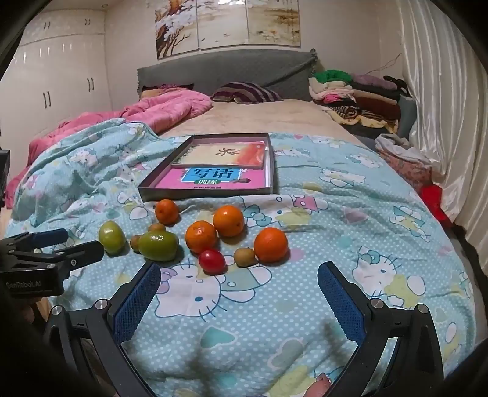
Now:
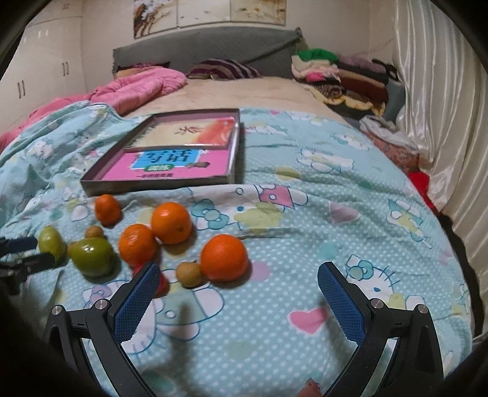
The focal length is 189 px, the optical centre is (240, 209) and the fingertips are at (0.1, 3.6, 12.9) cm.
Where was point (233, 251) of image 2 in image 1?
[277, 239]
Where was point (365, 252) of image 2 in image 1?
[373, 245]
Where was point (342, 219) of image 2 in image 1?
[354, 219]
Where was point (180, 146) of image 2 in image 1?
[222, 165]
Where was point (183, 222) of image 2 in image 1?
[239, 219]
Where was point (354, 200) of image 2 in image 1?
[364, 206]
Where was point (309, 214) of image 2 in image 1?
[329, 216]
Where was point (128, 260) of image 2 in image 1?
[194, 247]
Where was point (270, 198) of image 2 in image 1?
[301, 204]
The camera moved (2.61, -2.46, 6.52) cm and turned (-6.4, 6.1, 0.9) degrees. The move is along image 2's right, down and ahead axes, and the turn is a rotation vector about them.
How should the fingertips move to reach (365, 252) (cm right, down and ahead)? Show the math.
In image 1: (373, 245)
Lens distortion: large, but it mostly cancels out here
Corrected for the turn = (373, 245) rotated by (6.4, -6.1, -0.9) degrees = (344, 220)
Shift in y = 220 - 252 = -32 px
Pixels from centre = 220 - 209 = 11 px
Depth = (focal length * move down - pixels from centre * move ahead) / shift = (189 * (-2.46) - 11 * 6.52) / (-32) = (-464.94 - 71.72) / (-32) = -536.66 / (-32) = 16.8 cm
Right of the camera ≈ 13.6 cm
Down from the camera ≈ 4.7 cm
Offset = (right, down, depth) - fingertips = (13.6, 4.7, 16.8) - (0.1, 3.6, 12.9) = (13.5, 1.1, 3.9) cm
Between the fingers? no
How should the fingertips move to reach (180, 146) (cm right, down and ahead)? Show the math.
In image 1: (222, 165)
Lens distortion: too large to triangulate
Depth ≈ 30.3 cm
Right of the camera ≈ -10.4 cm
Down from the camera ≈ -10.9 cm
Offset = (right, down, depth) - fingertips = (-10.4, -10.9, 30.3) - (0.1, 3.6, 12.9) = (-10.5, -14.5, 17.4) cm
Between the fingers? no
